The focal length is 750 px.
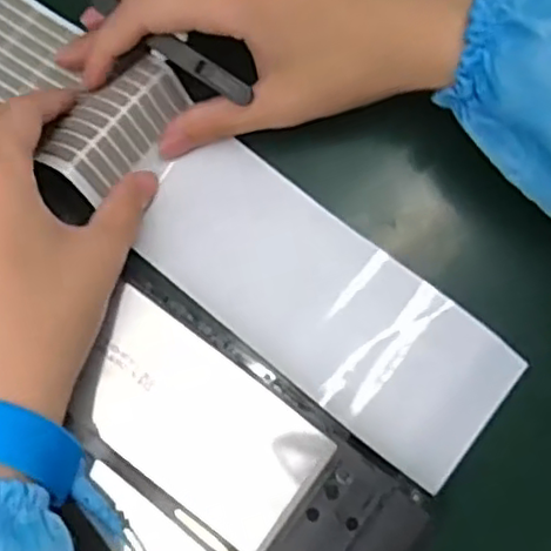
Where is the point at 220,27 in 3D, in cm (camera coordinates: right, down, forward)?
(-2.3, -10.2, 29.9)

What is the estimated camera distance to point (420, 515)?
0.284 metres

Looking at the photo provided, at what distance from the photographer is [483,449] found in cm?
31.5

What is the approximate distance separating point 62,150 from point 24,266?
3.01 inches

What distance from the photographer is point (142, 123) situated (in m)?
0.331

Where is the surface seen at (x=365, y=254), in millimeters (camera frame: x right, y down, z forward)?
(39, -10, 325)

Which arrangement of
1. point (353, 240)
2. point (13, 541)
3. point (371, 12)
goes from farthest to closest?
1. point (353, 240)
2. point (371, 12)
3. point (13, 541)

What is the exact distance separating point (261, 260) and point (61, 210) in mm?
88

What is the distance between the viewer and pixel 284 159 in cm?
34.7

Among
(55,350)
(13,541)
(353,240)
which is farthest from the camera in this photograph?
(353,240)

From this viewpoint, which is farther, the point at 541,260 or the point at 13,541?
the point at 541,260

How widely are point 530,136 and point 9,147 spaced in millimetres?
202

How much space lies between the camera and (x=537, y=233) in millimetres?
319

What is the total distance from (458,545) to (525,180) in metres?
0.151

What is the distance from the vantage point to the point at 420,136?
1.078 ft

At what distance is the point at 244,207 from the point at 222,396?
0.097m

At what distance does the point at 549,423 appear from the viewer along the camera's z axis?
0.314 m

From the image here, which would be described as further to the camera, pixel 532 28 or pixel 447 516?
pixel 447 516

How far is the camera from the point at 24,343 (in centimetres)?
25.3

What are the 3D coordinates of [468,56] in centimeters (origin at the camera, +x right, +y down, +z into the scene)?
(7.7, -8.8, 29.4)

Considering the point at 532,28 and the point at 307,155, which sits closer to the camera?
the point at 532,28

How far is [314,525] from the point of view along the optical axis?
0.282 m
